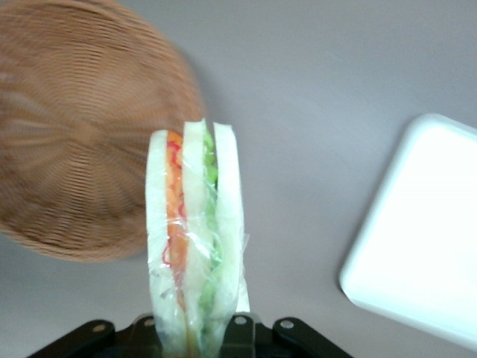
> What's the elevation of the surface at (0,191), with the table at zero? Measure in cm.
Approx. 3.6 cm
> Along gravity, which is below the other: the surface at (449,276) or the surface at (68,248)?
The surface at (449,276)
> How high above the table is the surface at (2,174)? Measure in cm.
Approx. 2.7 cm
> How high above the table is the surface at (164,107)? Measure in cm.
Approx. 1.8 cm
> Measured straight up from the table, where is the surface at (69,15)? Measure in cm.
Approx. 3.0 cm
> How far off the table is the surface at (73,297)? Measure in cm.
Approx. 0.0 cm
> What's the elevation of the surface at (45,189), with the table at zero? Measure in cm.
Approx. 1.8 cm
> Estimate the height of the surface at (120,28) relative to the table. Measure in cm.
Approx. 3.4 cm
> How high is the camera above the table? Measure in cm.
Approx. 37.6 cm
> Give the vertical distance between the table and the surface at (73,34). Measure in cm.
Approx. 1.9 cm
